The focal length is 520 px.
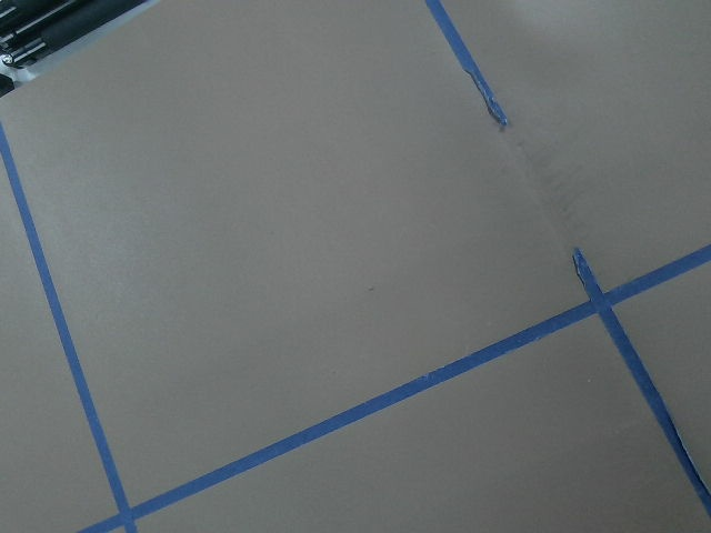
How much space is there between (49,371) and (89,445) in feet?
0.245

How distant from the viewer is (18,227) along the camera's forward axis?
0.470 metres

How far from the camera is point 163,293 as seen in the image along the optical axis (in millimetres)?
434

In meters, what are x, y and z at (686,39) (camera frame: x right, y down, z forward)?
(0.240, -0.167, 0.373)

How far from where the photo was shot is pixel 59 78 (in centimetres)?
48.0

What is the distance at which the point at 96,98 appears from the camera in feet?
1.540

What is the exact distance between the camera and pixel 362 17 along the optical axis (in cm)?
42.6

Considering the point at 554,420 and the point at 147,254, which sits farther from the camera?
the point at 147,254

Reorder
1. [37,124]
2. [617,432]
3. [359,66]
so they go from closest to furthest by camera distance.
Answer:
[617,432]
[359,66]
[37,124]

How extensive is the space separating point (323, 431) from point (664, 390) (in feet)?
0.794

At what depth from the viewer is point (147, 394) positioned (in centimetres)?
42.6

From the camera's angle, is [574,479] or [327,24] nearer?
[574,479]

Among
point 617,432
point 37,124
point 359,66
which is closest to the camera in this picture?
point 617,432

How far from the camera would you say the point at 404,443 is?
1.250 feet

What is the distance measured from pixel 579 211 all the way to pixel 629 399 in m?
0.135

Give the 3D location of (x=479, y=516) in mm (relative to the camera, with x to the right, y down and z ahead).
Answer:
(87, 175, 365)

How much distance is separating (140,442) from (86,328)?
4.30 inches

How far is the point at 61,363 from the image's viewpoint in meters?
0.446

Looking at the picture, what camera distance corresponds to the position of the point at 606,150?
376 millimetres

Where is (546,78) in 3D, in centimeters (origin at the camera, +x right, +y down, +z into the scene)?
(14.4, -14.5, 39.0)

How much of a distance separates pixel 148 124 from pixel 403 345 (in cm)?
29.4

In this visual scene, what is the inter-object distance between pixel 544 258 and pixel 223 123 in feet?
0.928
